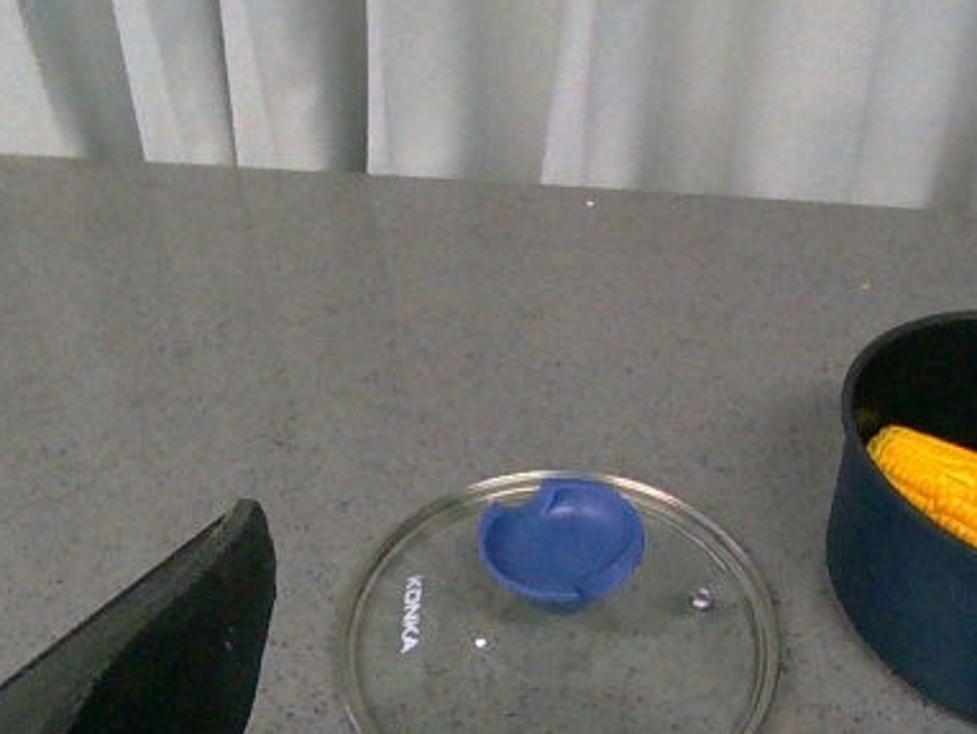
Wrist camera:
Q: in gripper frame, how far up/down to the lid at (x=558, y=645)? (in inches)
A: 9.0 in down.
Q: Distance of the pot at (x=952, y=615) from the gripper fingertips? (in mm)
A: 279 mm.
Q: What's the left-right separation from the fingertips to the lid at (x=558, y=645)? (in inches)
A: 0.6 in to the left.
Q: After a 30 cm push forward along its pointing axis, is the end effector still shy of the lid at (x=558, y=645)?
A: No.
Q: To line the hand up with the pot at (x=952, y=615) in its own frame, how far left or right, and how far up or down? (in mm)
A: 118 mm to the right, 186 mm down.
